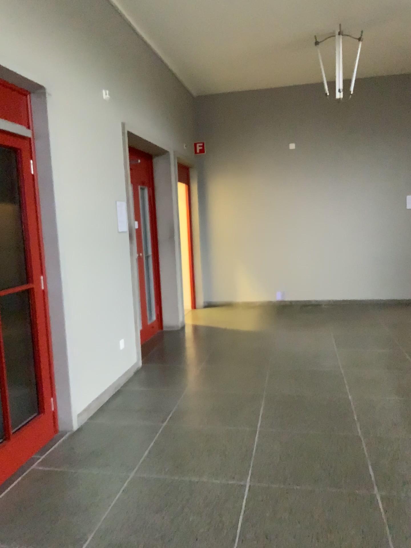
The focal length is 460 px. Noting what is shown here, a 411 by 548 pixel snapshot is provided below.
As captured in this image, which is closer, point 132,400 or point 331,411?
point 331,411

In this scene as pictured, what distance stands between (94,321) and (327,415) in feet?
6.55

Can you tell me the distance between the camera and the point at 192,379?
4.28 meters

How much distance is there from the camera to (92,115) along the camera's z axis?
3.83m

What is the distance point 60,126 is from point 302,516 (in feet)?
9.45

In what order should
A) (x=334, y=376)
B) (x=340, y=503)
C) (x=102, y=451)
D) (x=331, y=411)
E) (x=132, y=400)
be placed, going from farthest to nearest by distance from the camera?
(x=334, y=376)
(x=132, y=400)
(x=331, y=411)
(x=102, y=451)
(x=340, y=503)

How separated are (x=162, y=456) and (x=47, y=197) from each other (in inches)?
73.2

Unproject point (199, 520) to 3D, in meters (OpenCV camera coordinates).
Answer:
(-0.03, 1.25, 2.26)

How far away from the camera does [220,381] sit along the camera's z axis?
4.19 meters

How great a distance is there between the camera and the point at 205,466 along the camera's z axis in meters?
2.74

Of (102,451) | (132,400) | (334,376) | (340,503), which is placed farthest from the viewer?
(334,376)

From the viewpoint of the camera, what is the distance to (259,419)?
132 inches

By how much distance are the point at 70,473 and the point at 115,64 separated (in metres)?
3.60

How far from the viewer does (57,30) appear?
3281 millimetres

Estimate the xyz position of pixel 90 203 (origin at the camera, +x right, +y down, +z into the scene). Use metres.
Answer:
(-0.94, -0.53, 3.78)

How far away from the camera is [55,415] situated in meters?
3.19

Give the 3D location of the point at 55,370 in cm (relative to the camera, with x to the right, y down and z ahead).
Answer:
(-105, 72, 323)

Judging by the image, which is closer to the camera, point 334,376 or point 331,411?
point 331,411

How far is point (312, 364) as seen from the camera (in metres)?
4.54

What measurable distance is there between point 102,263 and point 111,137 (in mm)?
1199

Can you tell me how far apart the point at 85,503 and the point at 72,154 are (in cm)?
238

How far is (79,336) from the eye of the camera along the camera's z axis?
352 cm

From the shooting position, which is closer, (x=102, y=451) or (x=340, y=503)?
(x=340, y=503)
